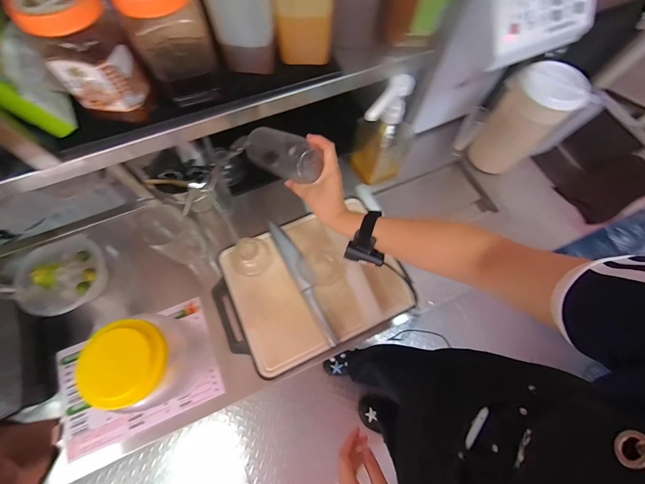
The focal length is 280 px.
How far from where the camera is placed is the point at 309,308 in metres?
0.615

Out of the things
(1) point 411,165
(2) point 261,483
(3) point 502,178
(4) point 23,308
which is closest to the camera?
(4) point 23,308

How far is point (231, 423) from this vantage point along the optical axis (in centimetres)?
120.3

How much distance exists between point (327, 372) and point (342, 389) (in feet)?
0.375

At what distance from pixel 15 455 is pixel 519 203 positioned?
3.939ft

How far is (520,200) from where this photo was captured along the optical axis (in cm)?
74.3

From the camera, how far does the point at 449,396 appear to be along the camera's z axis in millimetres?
591

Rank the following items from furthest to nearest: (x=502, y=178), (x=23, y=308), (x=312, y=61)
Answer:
(x=502, y=178) > (x=23, y=308) > (x=312, y=61)

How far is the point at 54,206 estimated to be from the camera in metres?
0.602

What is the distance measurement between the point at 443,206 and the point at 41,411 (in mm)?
1100

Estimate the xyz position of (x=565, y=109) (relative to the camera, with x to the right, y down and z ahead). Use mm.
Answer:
(474, -258, 550)

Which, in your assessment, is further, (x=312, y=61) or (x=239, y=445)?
(x=239, y=445)

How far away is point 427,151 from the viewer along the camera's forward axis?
823mm

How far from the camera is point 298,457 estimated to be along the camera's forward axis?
119.2 cm

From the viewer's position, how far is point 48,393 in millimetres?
558

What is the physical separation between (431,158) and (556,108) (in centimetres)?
31.0

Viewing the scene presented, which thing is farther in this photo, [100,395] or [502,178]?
[502,178]

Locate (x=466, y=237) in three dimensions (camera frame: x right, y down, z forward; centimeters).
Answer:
(18.6, -0.6, 36.2)

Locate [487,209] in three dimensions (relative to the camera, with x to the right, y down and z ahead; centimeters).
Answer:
(44.3, -8.7, 75.8)

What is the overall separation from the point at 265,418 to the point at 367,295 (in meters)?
0.975

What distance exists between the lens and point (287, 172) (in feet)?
1.652

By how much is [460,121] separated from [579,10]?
0.279 meters
